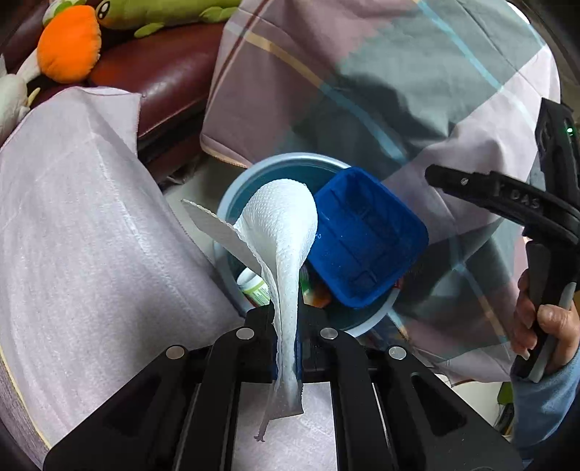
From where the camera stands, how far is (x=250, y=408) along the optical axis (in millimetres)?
114

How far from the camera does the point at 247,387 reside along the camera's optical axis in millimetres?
119

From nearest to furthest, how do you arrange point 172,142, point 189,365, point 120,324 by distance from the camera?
1. point 189,365
2. point 120,324
3. point 172,142

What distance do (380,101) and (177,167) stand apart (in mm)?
552

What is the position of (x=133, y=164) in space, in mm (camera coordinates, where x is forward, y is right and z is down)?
(232, -195, -93)

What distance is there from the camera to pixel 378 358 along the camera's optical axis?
0.070 meters

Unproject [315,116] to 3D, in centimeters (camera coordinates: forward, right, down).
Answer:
(28.1, 4.5, -16.9)

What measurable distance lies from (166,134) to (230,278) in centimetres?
42.3

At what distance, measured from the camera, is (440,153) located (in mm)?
202

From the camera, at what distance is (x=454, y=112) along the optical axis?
181mm

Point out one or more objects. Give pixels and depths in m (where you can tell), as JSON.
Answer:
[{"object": "tray", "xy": [366, 243]}, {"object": "round light-blue trash bin", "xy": [254, 174], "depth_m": 0.255}, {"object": "dark red sofa", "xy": [163, 76], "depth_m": 0.340}, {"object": "white paper towel", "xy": [279, 225]}, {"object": "lilac cloth", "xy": [73, 236]}, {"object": "small bottle", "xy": [254, 286]}]

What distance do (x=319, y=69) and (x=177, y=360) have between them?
1.005ft

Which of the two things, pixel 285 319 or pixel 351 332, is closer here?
pixel 285 319

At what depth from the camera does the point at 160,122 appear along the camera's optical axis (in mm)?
368

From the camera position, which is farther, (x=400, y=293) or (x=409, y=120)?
(x=400, y=293)

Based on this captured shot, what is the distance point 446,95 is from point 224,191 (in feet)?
2.199

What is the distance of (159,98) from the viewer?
34.3 centimetres

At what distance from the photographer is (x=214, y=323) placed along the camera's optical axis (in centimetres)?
13.5
